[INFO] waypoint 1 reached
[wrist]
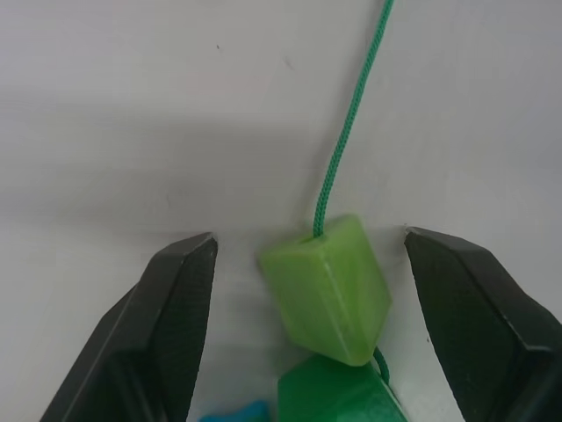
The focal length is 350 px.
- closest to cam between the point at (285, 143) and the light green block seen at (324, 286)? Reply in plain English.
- The light green block seen at (324, 286), by the look of it.
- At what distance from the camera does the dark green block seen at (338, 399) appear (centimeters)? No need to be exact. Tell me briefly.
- Close to 8 centimeters.
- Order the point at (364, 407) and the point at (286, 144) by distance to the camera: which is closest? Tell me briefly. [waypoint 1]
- Looks like the point at (364, 407).
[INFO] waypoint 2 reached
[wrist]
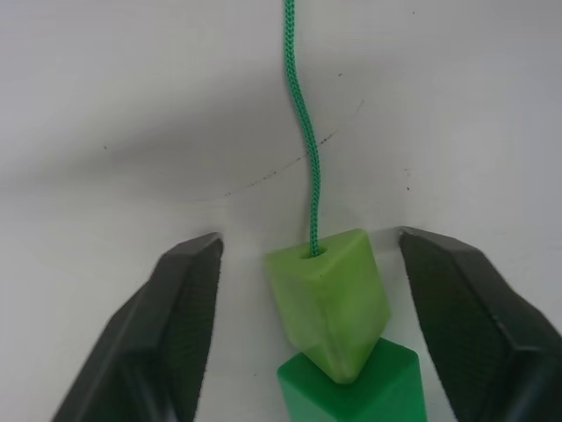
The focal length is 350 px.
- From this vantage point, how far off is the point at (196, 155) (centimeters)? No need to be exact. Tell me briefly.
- Around 10 centimeters.
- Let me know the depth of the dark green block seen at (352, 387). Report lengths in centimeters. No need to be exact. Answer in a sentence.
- It's about 8 centimeters away.
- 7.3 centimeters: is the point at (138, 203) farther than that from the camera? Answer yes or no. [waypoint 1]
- yes
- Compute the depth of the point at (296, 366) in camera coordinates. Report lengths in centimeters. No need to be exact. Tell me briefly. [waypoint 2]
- Depth: 9 centimeters.
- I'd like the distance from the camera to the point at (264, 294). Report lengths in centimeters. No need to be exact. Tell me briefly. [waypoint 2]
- 10 centimeters from the camera.
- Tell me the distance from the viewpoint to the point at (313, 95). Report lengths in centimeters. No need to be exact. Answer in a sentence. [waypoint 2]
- It's 9 centimeters away.
